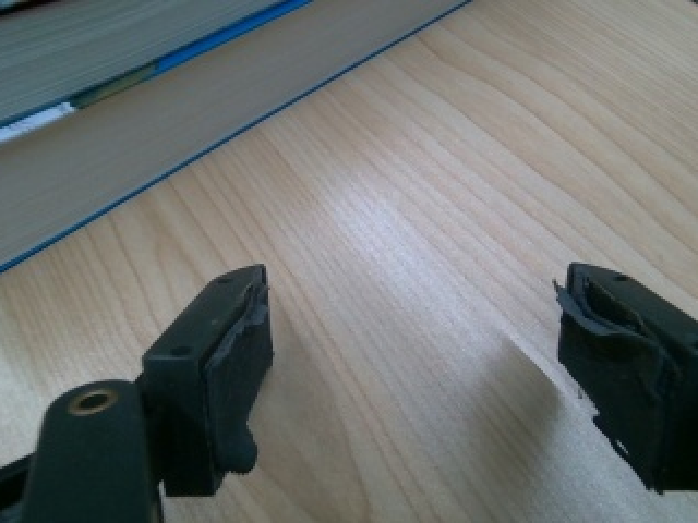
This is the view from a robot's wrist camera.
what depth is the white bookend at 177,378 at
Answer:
I can't tell, because I don't see any white bookend.
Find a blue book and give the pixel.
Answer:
131,120
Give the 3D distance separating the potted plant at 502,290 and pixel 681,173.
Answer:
The camera can't see the potted plant from here.
